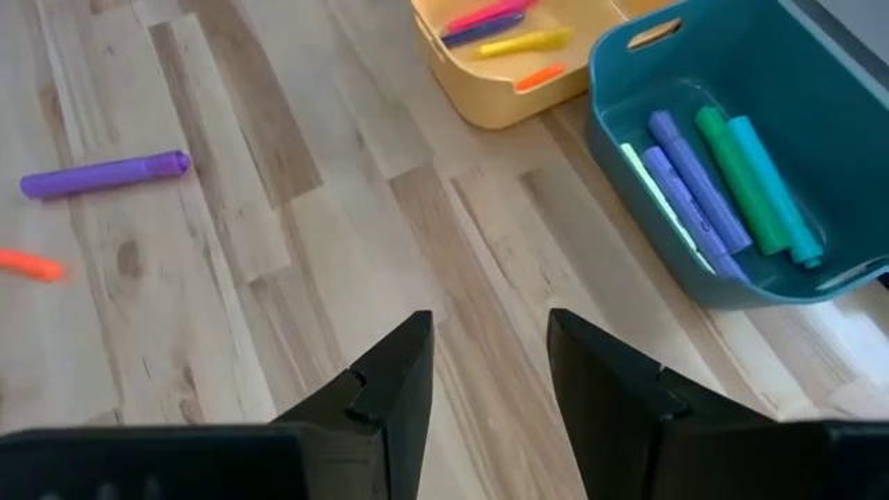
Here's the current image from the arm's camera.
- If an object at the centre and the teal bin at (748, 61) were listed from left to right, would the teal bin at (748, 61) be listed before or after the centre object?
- after
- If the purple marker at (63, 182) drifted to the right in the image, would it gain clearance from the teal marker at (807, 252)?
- no
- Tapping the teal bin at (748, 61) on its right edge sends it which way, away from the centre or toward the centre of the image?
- toward the centre
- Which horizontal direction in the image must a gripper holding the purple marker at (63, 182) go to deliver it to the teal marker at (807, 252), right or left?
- right
